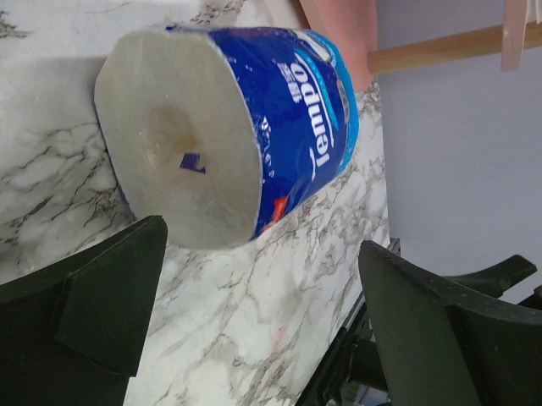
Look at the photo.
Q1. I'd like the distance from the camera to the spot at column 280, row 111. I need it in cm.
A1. 13.0 centimetres

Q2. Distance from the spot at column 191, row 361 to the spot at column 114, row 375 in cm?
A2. 15.0 centimetres

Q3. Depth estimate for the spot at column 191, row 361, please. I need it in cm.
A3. 23.8 centimetres

